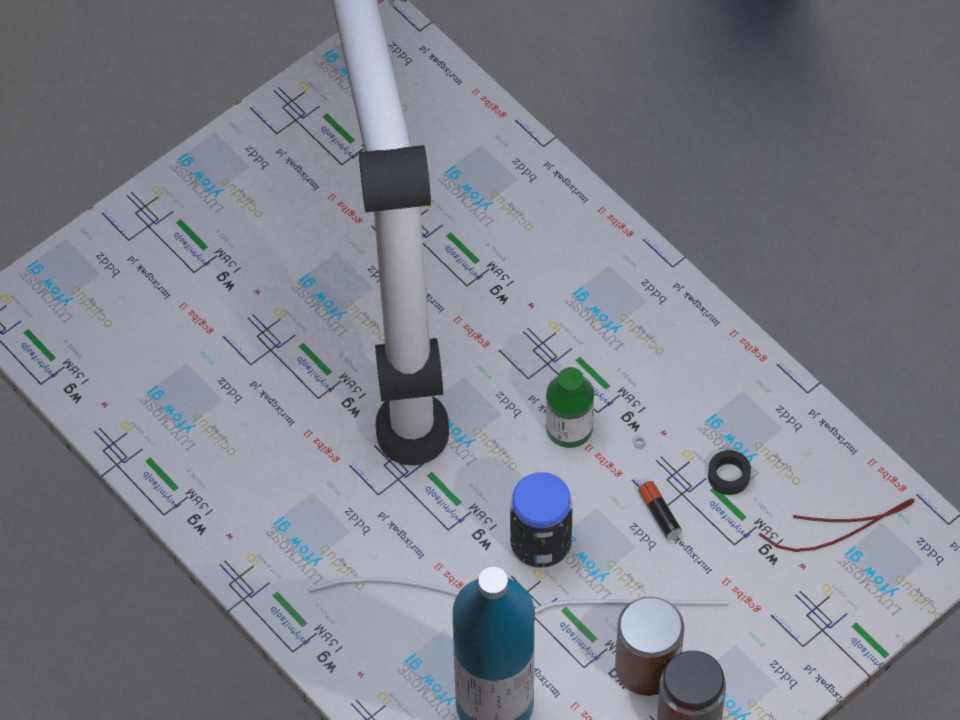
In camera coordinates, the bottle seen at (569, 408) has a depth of 3.90 meters.
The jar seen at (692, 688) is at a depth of 3.70 meters.
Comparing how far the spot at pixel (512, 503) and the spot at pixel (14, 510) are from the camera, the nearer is the spot at pixel (512, 503).
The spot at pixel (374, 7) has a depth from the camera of 3.77 meters.
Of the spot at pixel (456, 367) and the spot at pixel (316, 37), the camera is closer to the spot at pixel (456, 367).
